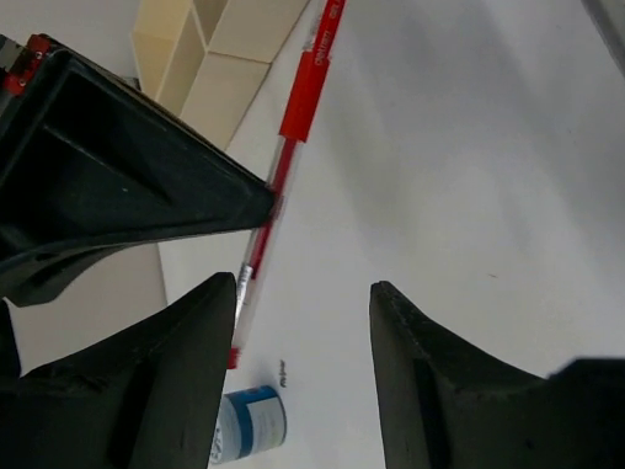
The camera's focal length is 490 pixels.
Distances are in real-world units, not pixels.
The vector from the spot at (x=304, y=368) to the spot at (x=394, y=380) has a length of thirty-seven centimetres.
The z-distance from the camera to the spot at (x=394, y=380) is ten centimetres.
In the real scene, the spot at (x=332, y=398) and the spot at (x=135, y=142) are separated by thirty-two centimetres, point to point.
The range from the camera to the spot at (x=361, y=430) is thirty-nine centimetres.
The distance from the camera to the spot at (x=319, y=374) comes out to forty-four centimetres.
